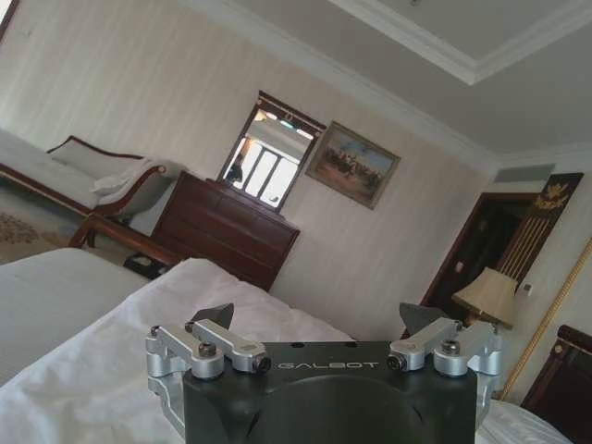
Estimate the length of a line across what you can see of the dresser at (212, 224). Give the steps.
Real size ~ 115.2 cm
Opposite edges: (167, 202), (283, 260)
Size in the image = sqrt((283 - 167)**2 + (260 - 202)**2) = 130 px
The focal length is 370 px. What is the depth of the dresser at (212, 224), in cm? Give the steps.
Distance from the camera = focal length * real size / size in the image = 370 * 115.2 / 130 = 327.9 cm
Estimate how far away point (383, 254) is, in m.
3.857
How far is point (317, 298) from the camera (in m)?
3.841
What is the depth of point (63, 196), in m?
2.834
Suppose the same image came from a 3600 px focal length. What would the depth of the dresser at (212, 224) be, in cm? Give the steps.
Distance from the camera = focal length * real size / size in the image = 3600 * 115.2 / 130 = 3190.2 cm
